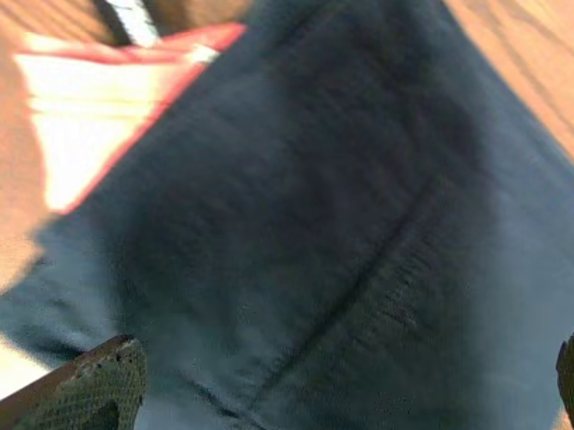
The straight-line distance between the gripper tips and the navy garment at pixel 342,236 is 12.2 centimeters.
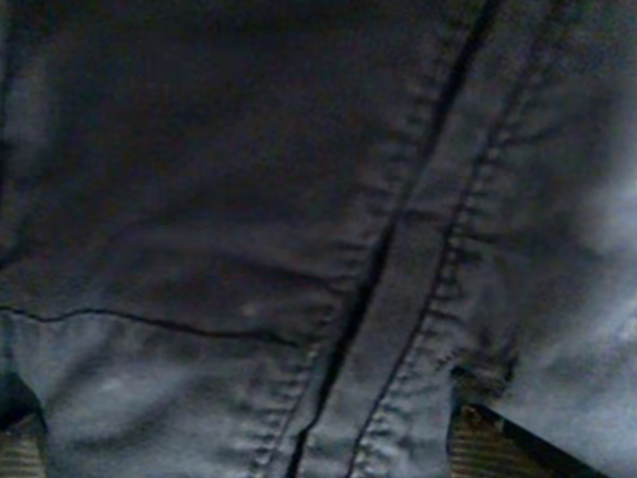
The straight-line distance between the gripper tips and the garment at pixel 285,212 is 4.3 centimeters.
